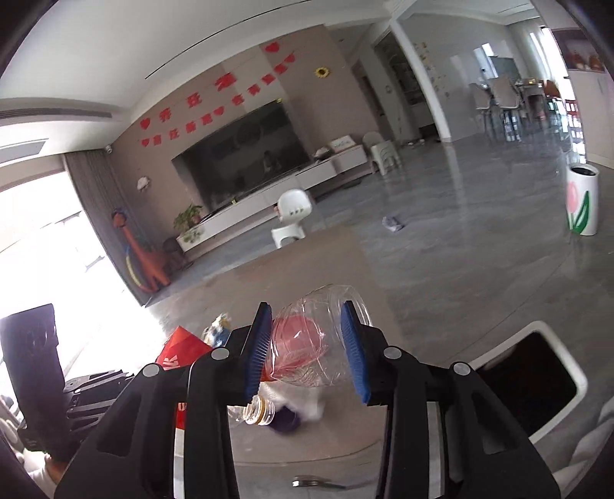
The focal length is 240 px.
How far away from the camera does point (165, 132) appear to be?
97.66 inches

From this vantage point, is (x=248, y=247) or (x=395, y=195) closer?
(x=395, y=195)

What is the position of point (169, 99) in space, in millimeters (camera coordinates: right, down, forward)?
(-1880, -2098, 2301)

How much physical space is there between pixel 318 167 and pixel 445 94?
2466 millimetres

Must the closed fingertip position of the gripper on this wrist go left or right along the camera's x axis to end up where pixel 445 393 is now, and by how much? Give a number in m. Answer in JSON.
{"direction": "right", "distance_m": 0.047}

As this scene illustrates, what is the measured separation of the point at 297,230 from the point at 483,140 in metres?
3.079

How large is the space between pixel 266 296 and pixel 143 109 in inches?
137.46

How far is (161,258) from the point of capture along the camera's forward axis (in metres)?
2.909

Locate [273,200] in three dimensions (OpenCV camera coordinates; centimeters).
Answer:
(-40.1, -64.4, 282.3)

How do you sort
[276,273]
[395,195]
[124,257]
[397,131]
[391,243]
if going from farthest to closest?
[397,131]
[124,257]
[395,195]
[391,243]
[276,273]

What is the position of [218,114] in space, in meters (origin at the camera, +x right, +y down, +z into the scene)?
(-1.129, -1.784, 2.507)

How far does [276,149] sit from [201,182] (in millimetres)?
1048

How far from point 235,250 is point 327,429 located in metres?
2.583

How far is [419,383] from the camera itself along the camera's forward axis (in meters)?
0.060

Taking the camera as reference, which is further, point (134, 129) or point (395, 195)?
point (134, 129)

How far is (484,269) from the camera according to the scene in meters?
0.813

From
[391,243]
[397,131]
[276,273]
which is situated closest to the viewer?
[276,273]

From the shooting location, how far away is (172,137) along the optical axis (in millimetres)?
2524

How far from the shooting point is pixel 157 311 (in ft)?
2.796

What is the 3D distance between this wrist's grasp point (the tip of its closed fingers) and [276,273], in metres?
0.544

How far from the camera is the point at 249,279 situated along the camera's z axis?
71.4 cm

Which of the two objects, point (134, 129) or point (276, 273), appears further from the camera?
point (134, 129)

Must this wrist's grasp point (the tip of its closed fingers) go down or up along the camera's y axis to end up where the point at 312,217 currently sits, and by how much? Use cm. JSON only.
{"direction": "up", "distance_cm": 28.3}

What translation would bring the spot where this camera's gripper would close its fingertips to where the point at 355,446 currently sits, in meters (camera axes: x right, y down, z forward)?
(0.054, 0.180, 0.065)

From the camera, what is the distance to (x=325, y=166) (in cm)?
267.7

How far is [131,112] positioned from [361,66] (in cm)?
419.0

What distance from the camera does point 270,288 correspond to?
0.602 meters
